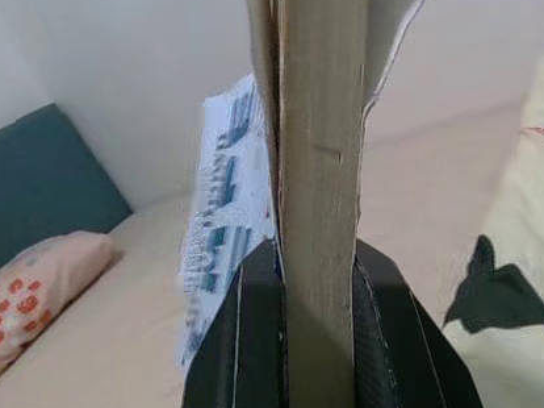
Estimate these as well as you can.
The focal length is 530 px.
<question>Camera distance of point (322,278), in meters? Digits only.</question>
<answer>0.081</answer>
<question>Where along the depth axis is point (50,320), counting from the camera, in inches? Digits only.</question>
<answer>47.9</answer>
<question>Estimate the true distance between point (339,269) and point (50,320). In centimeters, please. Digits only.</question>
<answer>127.1</answer>
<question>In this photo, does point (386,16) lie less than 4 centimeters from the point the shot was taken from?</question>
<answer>No.</answer>
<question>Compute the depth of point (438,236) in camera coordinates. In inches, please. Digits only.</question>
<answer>30.9</answer>
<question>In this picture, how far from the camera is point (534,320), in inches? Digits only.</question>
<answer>17.3</answer>
